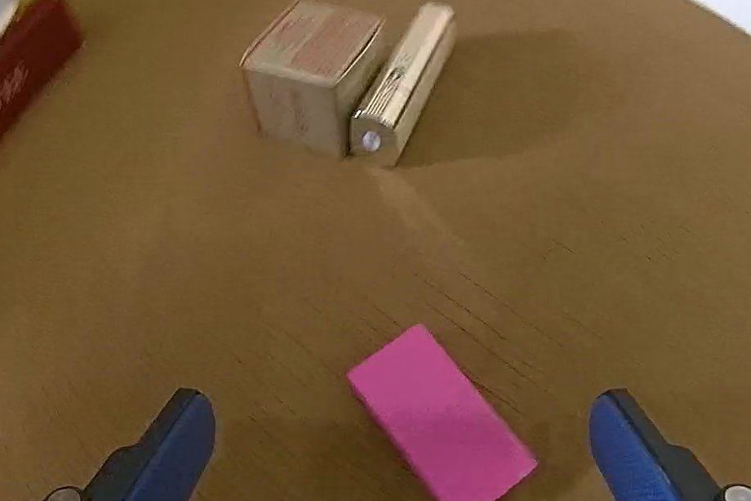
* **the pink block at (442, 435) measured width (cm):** 3
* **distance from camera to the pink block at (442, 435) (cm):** 15
